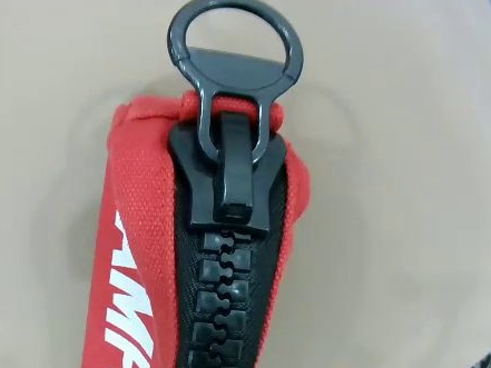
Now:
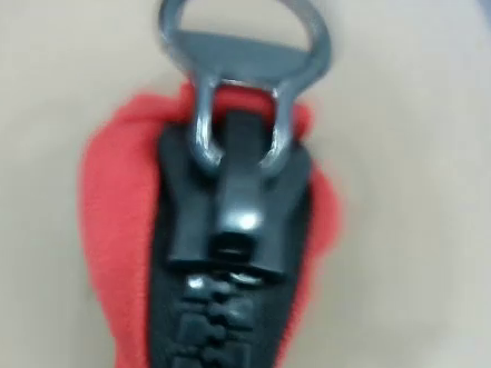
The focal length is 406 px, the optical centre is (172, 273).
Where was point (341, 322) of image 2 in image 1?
[360, 275]
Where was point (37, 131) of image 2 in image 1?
[27, 125]
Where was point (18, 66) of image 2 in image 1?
out of view
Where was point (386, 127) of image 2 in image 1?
[376, 67]
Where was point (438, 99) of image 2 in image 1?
[426, 32]
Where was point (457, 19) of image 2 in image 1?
out of view
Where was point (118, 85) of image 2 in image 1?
[96, 67]
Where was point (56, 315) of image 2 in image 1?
[73, 298]
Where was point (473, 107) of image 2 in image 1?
[466, 36]
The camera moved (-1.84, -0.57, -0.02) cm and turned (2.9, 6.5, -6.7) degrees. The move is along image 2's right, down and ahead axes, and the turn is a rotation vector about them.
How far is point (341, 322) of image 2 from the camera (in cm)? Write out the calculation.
In image 1: (360, 275)
Lens distortion: too large to triangulate
Estimated depth ≈ 21.8 cm
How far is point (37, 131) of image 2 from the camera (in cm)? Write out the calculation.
In image 1: (27, 125)
Lens distortion: too large to triangulate
Estimated depth ≈ 16.9 cm
